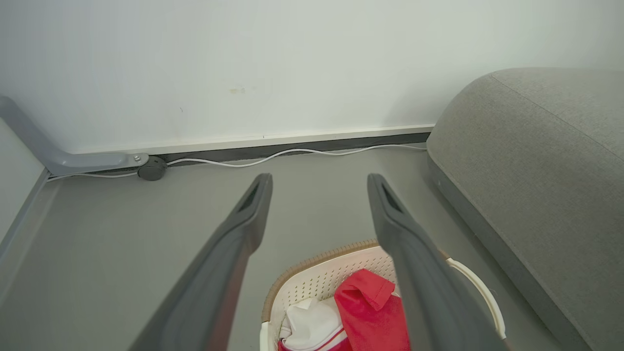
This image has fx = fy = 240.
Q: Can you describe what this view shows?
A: A basket holding red and white cloth sits on a grey floor, with two dark gripper fingers reaching in above it. A rounded grey upholstered piece of furniture is on the right, and a pale wall runs across the back. A thin white cable lies along the foot of the wall, and a grey metal leg with a dark round foot or wheel is on the left.
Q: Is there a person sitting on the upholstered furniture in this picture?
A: No, nobody is visible.
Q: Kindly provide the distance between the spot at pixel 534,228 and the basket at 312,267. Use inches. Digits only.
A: 13.5
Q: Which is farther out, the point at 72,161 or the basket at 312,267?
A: point at 72,161
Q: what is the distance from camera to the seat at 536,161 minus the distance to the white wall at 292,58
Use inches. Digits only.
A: -4.6
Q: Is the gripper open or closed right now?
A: The gripper is open.
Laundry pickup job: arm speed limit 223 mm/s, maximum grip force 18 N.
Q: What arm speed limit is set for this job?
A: The arm speed limit is 223 mm/s.
